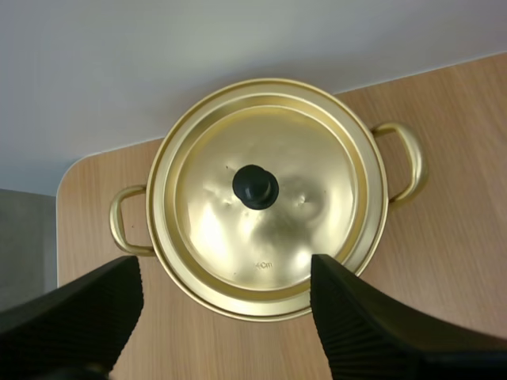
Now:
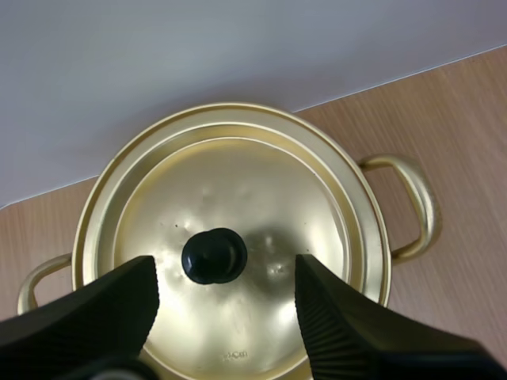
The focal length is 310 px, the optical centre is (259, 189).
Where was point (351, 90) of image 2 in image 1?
[374, 80]
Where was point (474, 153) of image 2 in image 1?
[476, 139]
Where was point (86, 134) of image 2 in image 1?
[163, 98]
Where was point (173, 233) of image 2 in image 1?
[224, 173]
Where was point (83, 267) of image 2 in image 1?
[154, 194]
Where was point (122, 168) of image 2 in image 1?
[188, 125]
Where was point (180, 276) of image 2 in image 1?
[226, 204]
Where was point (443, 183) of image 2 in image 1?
[446, 163]
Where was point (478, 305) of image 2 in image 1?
[465, 266]
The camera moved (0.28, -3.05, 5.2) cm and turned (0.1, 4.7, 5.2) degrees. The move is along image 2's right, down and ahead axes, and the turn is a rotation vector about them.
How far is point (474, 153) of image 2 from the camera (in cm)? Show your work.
Match in image 1: (476, 139)
Lens distortion: small
Corrected for the turn = (476, 139) rotated by (-0.1, -4.7, -5.2) degrees = (435, 125)
Shift in x = 435 − 474 = -39 px
Pixels from centre = 435 − 259 = 176 px
Depth = (focal length × move right − pixels from centre × move ahead) ÷ shift = (310 × 0.28 − 176 × 5.2) ÷ (-39) = (86.8 − 915.2) ÷ (-39) = -828.4 ÷ (-39) = 21.2 cm
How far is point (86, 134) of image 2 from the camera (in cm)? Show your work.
Match in image 1: (163, 98)
Lens distortion: small
Corrected for the turn = (163, 98) rotated by (-0.1, -4.7, -5.2) degrees = (126, 106)
Shift in x = 126 − 86 = 40 px
Pixels from centre = 126 − 259 = -133 px
Depth = (focal length × move right − pixels from centre × move ahead) ÷ shift = (310 × 0.28 − (-133) × 5.2) ÷ 40 = (86.8 − (-691.6)) ÷ 40 = 778.4 ÷ 40 = 19.5 cm
